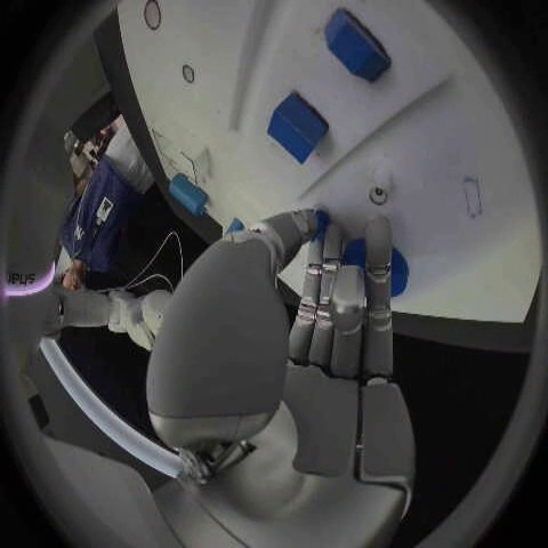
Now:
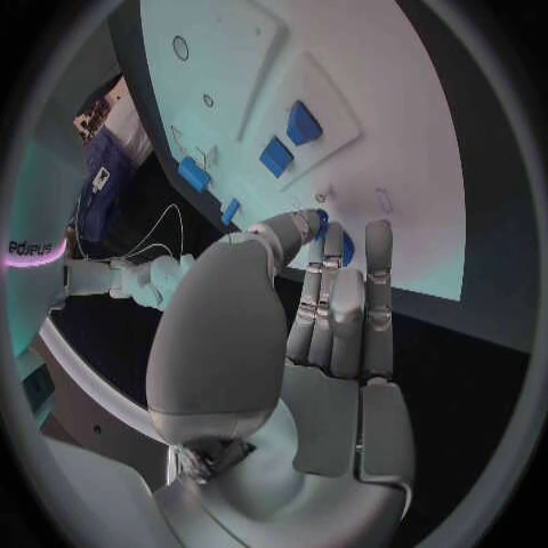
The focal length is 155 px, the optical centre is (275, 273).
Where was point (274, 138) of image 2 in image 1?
[293, 94]
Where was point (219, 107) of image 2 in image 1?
[202, 79]
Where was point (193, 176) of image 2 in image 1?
[186, 195]
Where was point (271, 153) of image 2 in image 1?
[288, 115]
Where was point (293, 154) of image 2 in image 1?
[328, 121]
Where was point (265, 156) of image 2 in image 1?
[278, 123]
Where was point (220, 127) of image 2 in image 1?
[208, 111]
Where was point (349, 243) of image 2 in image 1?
[404, 267]
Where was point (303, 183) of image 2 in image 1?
[338, 178]
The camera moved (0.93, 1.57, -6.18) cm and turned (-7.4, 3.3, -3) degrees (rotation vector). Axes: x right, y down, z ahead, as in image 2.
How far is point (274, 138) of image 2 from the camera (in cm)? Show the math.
In image 1: (293, 94)
Lens distortion: too large to triangulate
Depth ≈ 10.7 cm
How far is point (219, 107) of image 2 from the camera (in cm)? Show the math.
In image 1: (202, 79)
Lens distortion: too large to triangulate
Depth ≈ 10.7 cm
